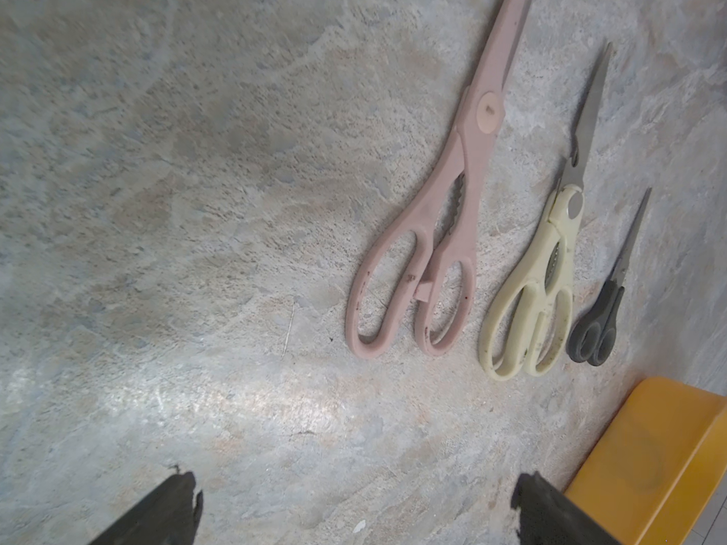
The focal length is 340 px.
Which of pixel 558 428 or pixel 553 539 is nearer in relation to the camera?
pixel 553 539

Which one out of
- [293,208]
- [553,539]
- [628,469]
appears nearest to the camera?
[553,539]

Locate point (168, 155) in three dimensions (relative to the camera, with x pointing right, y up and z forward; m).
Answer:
(-0.065, 0.036, 0.115)

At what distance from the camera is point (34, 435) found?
111mm

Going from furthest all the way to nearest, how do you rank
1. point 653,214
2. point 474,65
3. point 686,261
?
1. point 686,261
2. point 653,214
3. point 474,65

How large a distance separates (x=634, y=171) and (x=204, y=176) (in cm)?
29.0

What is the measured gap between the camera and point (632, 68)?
0.747ft

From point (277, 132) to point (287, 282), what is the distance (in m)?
0.055

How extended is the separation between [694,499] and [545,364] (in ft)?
1.115

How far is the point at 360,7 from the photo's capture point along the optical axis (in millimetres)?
136

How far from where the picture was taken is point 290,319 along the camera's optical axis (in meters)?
0.149

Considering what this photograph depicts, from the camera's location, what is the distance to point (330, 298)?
0.156m

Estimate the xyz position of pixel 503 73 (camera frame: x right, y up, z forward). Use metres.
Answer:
(0.065, 0.087, 0.168)

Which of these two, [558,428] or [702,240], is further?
[702,240]

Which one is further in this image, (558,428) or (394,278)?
(558,428)

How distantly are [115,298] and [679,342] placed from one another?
0.528m

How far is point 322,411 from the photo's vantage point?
0.549ft

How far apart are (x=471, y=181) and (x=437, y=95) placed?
40 millimetres

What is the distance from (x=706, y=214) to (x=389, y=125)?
1.224ft

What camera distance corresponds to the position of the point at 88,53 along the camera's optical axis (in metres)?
0.101

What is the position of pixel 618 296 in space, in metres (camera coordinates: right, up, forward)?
(0.204, -0.019, 0.278)

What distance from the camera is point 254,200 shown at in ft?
0.430

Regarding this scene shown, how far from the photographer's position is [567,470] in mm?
329
